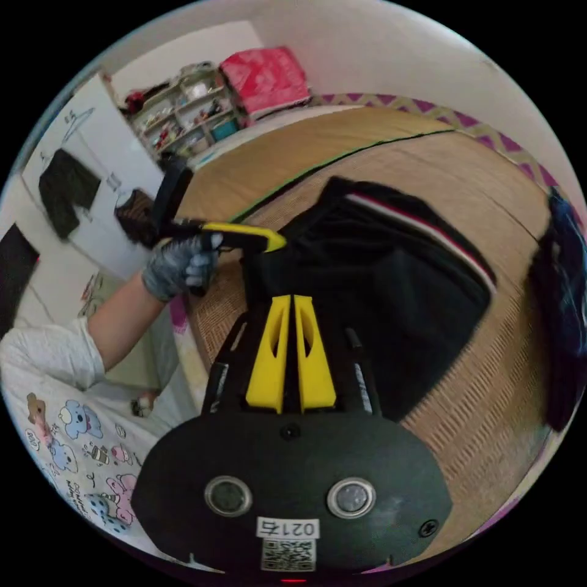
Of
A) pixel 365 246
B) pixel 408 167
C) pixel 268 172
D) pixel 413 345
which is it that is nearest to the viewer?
pixel 413 345

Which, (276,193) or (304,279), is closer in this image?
(304,279)

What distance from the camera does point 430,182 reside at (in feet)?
1.047

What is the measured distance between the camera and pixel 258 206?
41.7 centimetres

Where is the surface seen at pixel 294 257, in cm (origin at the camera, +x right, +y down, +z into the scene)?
(-0.2, -6.6, 28.2)

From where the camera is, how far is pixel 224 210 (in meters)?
0.464

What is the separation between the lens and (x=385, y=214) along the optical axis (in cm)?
27.0

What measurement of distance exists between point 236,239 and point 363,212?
0.234 metres

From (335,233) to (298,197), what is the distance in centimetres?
18.1

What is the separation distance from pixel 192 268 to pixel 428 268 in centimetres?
37.0

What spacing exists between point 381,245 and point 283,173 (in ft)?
1.445

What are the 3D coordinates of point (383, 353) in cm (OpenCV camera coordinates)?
(10.8, 6.8, 18.9)

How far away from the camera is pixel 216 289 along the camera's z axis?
323 mm

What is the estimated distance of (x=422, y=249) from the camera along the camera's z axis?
0.725ft

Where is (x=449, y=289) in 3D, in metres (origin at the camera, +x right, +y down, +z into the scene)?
(0.219, -0.012, 0.188)

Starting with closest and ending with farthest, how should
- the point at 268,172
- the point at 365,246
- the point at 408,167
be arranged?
1. the point at 365,246
2. the point at 408,167
3. the point at 268,172

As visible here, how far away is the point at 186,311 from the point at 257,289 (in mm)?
179

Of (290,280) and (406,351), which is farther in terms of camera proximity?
(290,280)

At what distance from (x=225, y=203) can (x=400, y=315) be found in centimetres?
56.3

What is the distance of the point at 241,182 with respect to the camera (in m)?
0.535

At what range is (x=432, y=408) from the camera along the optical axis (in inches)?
5.86

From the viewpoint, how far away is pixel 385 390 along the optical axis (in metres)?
0.170

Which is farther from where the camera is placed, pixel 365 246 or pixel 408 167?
pixel 408 167
